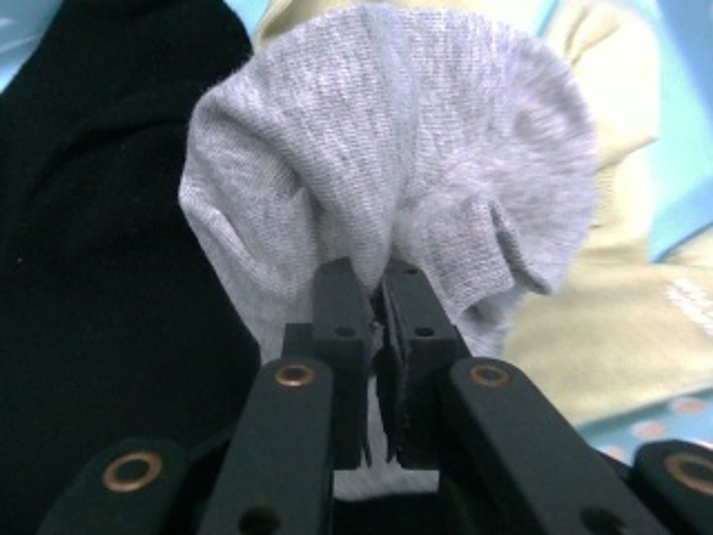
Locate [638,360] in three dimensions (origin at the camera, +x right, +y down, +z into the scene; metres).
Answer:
(0.086, 0.028, 0.155)

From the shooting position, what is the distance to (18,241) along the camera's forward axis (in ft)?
0.400

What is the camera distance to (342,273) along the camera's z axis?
109mm

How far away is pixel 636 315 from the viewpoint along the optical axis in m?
0.158

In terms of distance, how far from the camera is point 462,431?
0.221 feet

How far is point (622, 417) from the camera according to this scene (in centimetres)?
16.2

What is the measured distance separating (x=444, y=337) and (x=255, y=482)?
4.1cm

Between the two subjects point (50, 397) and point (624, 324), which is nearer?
point (50, 397)

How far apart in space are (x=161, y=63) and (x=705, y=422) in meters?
0.188

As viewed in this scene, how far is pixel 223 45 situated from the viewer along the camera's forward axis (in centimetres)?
13.9

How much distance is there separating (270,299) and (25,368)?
2.81 inches

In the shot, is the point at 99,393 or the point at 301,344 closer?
the point at 301,344

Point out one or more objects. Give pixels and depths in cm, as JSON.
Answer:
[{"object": "black sock", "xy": [72, 277], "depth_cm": 12.6}, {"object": "pale yellow sock", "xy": [629, 313], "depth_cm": 15.9}]

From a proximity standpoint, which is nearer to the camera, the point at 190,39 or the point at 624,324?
the point at 190,39

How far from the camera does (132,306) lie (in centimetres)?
13.1

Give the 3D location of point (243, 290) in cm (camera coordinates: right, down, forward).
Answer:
(-2.7, 0.6, 11.5)

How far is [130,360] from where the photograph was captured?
131 mm
